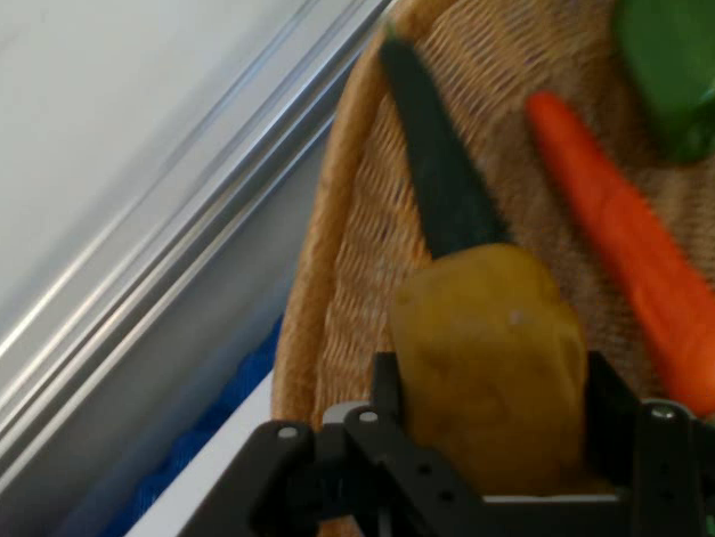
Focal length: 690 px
The potato located at x=492, y=365 lies at roughly 15.3 centimetres from the camera.
Along the camera's viewing axis, the spot at x=497, y=190 is 36.3 centimetres out.
The camera sees the spot at x=617, y=29 at a depth of 31.8 centimetres.
Measured from the camera, the spot at x=458, y=499 is 10.2 centimetres away.
The spot at x=659, y=237 is at a depth of 30.1 centimetres.
Of the spot at x=200, y=219 and the spot at x=610, y=40, the lower depth value goes to the spot at x=610, y=40.
